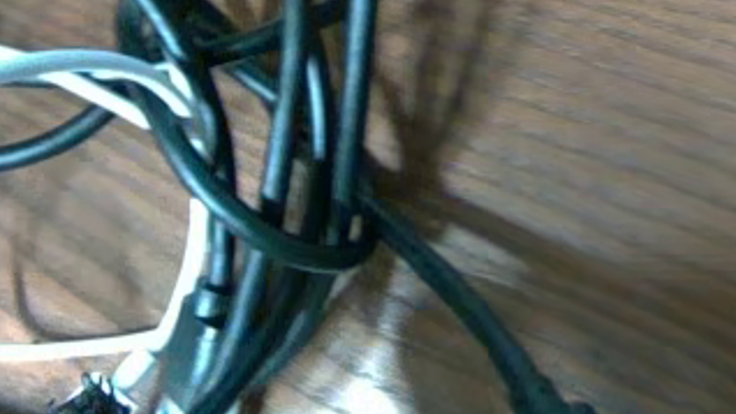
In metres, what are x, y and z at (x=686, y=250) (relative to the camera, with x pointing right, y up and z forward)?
(0.053, -0.007, 0.119)

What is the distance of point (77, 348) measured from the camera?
17.0 centimetres

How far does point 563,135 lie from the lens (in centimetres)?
13.1

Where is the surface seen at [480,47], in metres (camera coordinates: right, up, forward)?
(0.022, 0.030, 0.140)

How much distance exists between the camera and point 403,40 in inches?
5.80

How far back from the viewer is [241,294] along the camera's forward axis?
0.423 feet

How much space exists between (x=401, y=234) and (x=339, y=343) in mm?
31

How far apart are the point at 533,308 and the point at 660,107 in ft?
0.136

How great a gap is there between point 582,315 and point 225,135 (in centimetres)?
6.8

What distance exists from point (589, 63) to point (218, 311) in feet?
0.258

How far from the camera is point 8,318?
7.20 inches

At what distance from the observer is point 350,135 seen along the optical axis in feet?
0.407

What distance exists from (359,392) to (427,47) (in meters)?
0.066

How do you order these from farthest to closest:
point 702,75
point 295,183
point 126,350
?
point 126,350 > point 295,183 > point 702,75

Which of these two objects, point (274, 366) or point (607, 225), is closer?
point (607, 225)

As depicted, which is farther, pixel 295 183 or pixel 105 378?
pixel 105 378

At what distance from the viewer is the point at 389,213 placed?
0.132 m

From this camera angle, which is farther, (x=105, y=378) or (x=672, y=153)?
(x=105, y=378)

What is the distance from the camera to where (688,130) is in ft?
0.398

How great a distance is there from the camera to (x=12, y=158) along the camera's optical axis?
175 millimetres

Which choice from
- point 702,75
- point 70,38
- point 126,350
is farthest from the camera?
point 70,38

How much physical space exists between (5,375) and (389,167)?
0.101 metres

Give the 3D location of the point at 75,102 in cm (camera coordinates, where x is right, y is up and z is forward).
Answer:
(-6.6, 2.4, 18.3)
